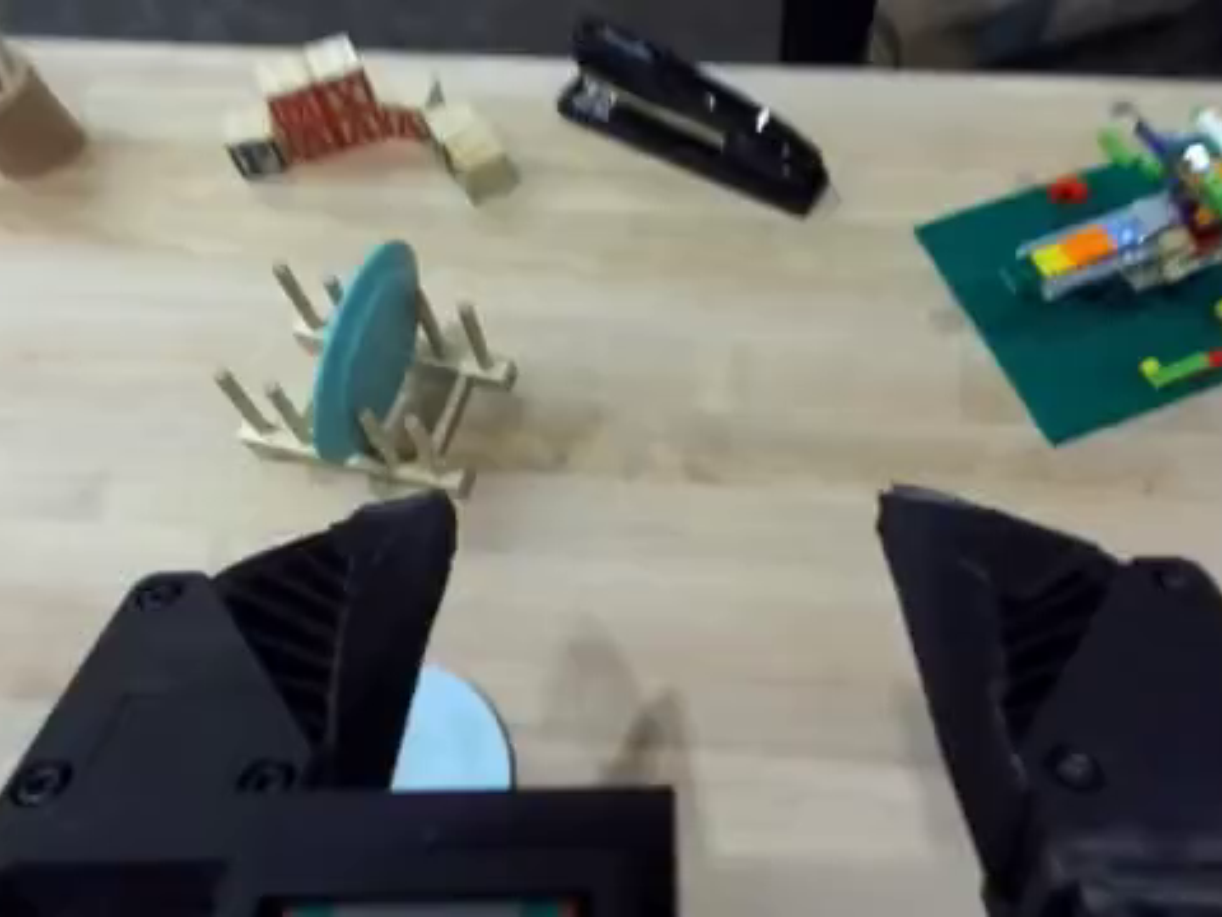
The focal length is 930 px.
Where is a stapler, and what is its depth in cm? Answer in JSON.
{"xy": [698, 115], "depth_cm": 56.2}
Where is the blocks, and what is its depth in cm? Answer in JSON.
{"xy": [357, 115], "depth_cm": 58.5}
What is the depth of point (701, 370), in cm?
52.3
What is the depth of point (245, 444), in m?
0.499
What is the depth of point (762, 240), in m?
0.565
